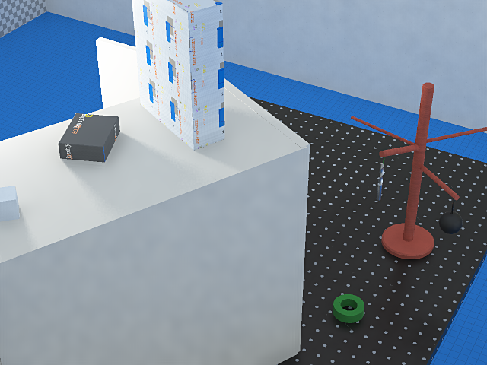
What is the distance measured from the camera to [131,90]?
166.0 centimetres

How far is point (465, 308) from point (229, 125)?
5.672 feet

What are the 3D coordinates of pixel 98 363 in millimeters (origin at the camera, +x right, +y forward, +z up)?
(-215, 1332, -268)

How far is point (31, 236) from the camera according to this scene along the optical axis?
1182 millimetres

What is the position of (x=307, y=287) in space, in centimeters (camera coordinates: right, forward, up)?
(12.4, 175.5, -20.4)

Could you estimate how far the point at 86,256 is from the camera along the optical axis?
1214 mm

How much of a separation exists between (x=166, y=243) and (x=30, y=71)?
3.07 meters

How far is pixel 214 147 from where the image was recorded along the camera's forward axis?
1352 millimetres

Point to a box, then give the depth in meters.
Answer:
[182,66], 1.281 meters

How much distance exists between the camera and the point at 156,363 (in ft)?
4.61

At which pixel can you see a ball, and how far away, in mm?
[450, 222], 1648 mm

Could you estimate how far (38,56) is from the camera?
4.29 metres

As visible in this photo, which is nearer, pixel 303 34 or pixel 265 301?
pixel 265 301

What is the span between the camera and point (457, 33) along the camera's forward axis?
356.6cm

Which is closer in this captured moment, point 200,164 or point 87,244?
point 87,244

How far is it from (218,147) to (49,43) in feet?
10.64

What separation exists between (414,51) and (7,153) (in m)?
2.64

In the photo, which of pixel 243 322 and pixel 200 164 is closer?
pixel 200 164

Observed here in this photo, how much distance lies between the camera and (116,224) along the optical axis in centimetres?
121.5
